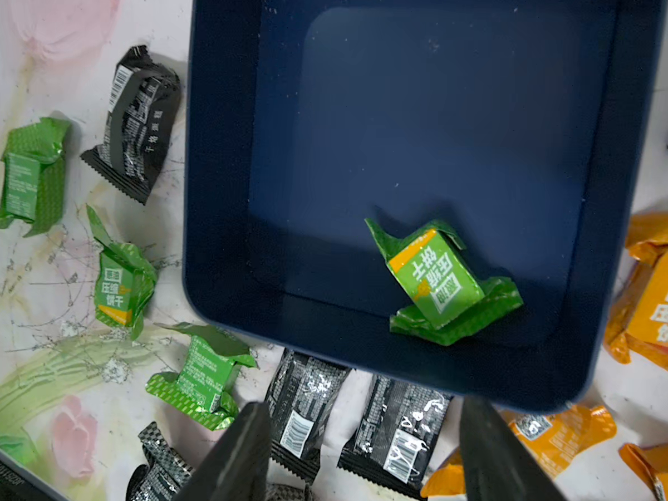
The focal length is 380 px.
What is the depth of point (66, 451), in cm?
30.8
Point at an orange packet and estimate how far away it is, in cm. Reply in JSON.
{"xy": [561, 435], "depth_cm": 17.2}
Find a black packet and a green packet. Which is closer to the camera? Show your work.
Black packet: at (127, 159), depth ≈ 23.3 cm
Green packet: at (34, 156), depth ≈ 26.8 cm
Comparison: 23.3 < 26.8
Closer: black packet
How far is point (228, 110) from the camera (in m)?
0.204
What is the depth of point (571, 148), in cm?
18.2
